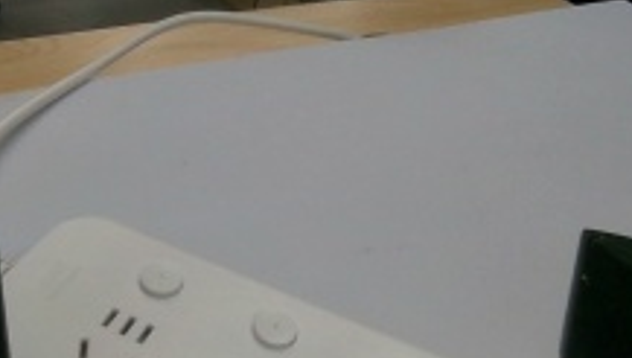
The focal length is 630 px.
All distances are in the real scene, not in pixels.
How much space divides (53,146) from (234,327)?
0.154 metres

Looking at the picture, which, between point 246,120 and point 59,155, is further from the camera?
point 246,120

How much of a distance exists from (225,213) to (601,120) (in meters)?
0.266

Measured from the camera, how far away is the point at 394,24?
1.716ft

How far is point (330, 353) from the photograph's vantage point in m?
0.201

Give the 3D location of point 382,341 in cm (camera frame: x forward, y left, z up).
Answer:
(21.0, -2.1, -5.4)

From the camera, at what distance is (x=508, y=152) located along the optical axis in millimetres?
376

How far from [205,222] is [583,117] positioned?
10.52 inches

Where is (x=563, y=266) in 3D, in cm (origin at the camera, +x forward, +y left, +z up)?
(31.0, -11.2, -4.1)

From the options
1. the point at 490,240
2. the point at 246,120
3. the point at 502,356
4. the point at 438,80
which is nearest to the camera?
the point at 502,356

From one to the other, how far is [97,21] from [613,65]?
1.443 m

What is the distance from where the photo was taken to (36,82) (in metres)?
0.369

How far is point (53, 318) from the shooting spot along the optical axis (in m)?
0.185

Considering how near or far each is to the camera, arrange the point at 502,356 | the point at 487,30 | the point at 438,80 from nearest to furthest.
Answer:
the point at 502,356 → the point at 438,80 → the point at 487,30

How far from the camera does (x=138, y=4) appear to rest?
5.835 feet

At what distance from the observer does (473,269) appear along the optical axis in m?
0.294

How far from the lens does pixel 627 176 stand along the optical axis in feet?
1.261

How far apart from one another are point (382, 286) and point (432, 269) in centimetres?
2.7

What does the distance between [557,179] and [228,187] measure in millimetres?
183

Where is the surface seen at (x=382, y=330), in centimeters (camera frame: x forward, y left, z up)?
(25.4, -2.6, -6.0)

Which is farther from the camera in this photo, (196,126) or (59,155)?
(196,126)

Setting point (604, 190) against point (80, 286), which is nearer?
point (80, 286)

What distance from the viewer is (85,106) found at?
0.326 m
